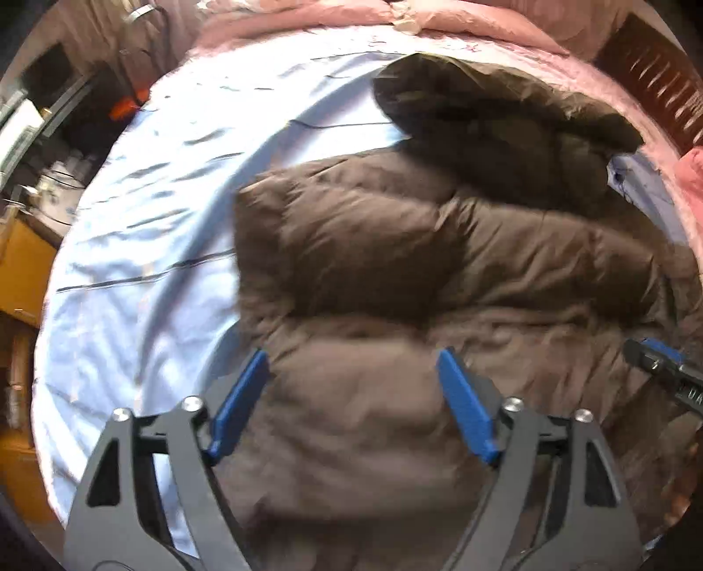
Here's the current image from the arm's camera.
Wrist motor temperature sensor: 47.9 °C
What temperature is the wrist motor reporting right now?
It reads 47.9 °C.

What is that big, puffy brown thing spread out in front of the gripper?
It looks like a padded puffer jacket.

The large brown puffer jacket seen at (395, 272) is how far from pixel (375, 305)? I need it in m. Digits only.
0.024

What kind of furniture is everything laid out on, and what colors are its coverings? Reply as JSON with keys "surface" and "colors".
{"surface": "bed", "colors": ["light blue", "pink"]}

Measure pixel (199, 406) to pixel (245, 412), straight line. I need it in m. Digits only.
0.020

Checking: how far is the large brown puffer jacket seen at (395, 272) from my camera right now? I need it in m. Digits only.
0.157

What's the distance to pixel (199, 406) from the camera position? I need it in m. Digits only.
0.067

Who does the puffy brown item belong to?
I can't tell from the photo who owns it.

